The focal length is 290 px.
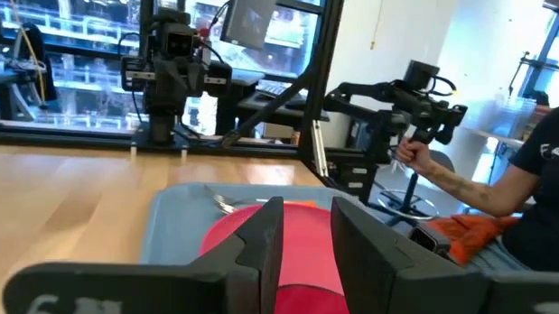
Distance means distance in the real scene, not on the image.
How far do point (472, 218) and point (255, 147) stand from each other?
1.882 ft

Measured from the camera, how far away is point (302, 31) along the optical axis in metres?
3.364

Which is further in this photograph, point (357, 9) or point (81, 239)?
point (357, 9)

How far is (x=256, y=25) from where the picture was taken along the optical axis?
1.272 m

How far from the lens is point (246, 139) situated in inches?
32.89

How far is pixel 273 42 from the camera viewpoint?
317.2 cm

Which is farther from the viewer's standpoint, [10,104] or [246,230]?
[10,104]

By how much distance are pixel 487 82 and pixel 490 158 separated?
0.856 m

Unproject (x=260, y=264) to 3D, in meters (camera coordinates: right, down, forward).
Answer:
(-0.004, 0.023, 0.061)

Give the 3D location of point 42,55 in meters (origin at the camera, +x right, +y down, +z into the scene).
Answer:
(-1.649, -0.707, 2.012)

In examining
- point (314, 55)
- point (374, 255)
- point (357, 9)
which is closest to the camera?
point (374, 255)

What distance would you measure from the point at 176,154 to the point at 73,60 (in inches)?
96.68

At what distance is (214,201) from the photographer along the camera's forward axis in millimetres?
490

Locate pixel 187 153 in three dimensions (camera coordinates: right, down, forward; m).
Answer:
(-0.220, -0.007, 0.696)

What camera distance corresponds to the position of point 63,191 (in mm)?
449

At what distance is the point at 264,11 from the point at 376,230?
1395 millimetres

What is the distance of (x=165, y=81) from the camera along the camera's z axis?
0.499 metres

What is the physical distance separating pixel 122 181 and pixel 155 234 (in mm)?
200

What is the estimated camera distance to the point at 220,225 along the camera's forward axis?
0.365 metres

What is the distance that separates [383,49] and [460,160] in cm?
152.7

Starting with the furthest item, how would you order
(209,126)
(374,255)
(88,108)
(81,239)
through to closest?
(88,108), (209,126), (81,239), (374,255)

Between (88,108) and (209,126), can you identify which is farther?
(88,108)

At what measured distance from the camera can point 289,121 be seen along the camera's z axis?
1.145m
